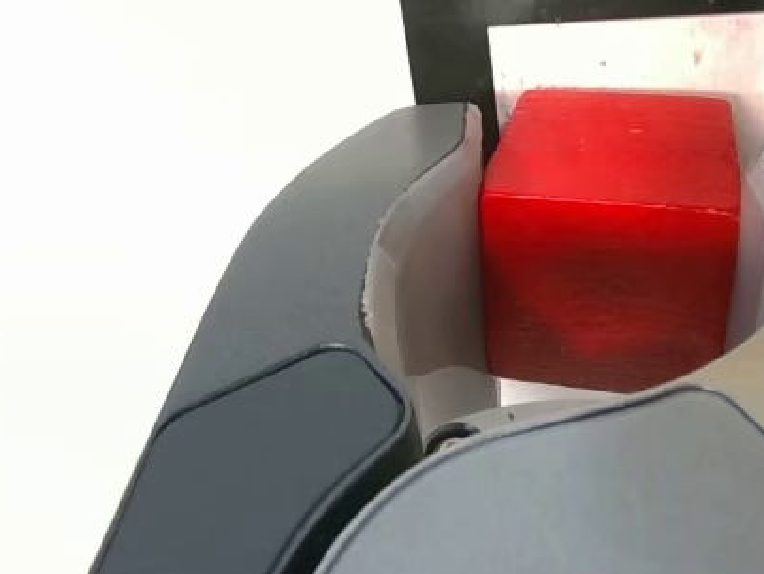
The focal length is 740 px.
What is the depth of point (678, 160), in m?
0.121
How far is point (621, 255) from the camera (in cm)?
11.3
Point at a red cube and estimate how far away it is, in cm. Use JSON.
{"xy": [612, 189], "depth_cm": 11.4}
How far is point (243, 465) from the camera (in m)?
0.065
